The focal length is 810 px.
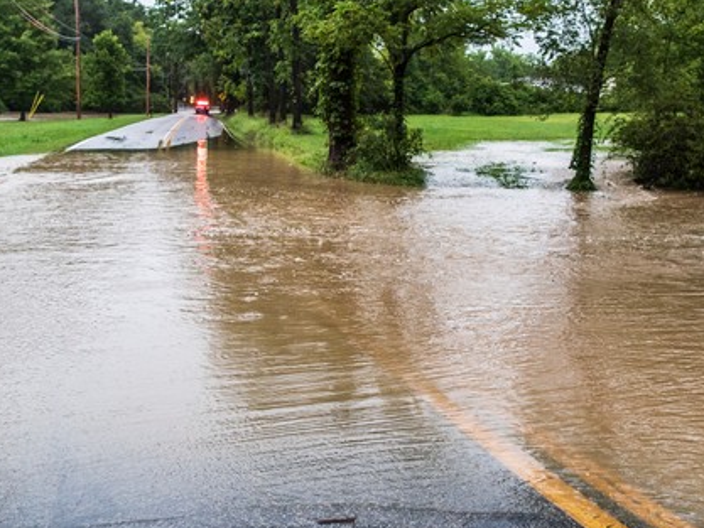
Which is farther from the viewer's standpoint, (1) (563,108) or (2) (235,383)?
(1) (563,108)

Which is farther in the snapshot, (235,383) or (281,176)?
(281,176)

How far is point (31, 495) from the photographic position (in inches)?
151

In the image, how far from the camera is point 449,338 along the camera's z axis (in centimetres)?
655

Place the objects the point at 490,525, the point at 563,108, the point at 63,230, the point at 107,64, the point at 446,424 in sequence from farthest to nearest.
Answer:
the point at 107,64 → the point at 563,108 → the point at 63,230 → the point at 446,424 → the point at 490,525

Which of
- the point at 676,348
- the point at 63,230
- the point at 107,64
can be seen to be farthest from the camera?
the point at 107,64

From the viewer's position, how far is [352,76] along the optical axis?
69.1 ft

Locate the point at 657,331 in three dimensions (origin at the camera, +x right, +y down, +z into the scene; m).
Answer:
(2.53, 0.56, 6.59)

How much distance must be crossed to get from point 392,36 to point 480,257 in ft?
36.1

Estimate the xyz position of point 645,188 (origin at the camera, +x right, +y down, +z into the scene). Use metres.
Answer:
(7.59, -1.96, 20.45)

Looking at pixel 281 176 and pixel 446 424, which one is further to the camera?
pixel 281 176

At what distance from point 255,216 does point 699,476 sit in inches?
399

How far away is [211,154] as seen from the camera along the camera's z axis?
27627mm

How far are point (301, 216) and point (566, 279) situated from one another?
18.9 ft

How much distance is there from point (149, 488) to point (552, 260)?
7.00 meters

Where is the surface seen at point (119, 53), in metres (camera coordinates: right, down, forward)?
(-21.85, -19.95, 77.56)

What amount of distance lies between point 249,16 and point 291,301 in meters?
32.1

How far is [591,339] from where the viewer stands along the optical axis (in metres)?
6.37

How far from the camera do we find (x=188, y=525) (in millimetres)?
3536

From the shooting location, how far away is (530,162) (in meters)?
26.9

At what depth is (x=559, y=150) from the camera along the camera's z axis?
33.9 meters

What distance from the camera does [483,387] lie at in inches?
211

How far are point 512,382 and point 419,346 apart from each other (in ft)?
3.48
